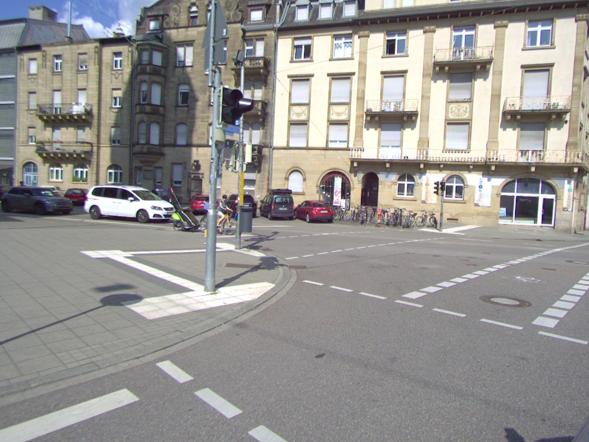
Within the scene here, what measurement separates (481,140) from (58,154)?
3945 cm

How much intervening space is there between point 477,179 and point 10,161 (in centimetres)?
4850

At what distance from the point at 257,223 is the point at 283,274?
14.2 meters

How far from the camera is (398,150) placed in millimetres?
28619

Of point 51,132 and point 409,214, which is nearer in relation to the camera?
point 409,214

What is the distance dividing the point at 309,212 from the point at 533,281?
17.8 metres

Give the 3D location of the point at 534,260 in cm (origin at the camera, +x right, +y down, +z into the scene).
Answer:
(700, 112, 1080)

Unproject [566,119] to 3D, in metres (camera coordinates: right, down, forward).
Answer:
(19.00, -6.81, 25.57)

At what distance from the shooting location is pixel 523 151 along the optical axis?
84.4ft

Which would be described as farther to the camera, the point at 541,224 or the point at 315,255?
the point at 541,224

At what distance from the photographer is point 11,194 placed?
21.6 metres

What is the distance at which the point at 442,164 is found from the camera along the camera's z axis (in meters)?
28.1

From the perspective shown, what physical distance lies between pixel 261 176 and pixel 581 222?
85.0 ft

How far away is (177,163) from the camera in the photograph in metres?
36.3

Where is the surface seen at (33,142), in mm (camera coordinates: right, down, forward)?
(-28220, -8241, 42210)

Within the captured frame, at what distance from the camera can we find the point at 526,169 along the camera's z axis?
86.9ft

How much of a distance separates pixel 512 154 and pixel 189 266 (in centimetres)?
2609

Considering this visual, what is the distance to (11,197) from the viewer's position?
846 inches

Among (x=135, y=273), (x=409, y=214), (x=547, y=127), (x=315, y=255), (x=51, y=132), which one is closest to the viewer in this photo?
(x=135, y=273)

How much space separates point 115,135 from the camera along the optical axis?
3861cm

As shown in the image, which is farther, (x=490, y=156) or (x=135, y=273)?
(x=490, y=156)

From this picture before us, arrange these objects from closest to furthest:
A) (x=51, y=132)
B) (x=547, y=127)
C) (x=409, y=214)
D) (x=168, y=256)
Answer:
(x=168, y=256)
(x=409, y=214)
(x=547, y=127)
(x=51, y=132)

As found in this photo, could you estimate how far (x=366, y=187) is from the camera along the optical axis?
32.9 meters
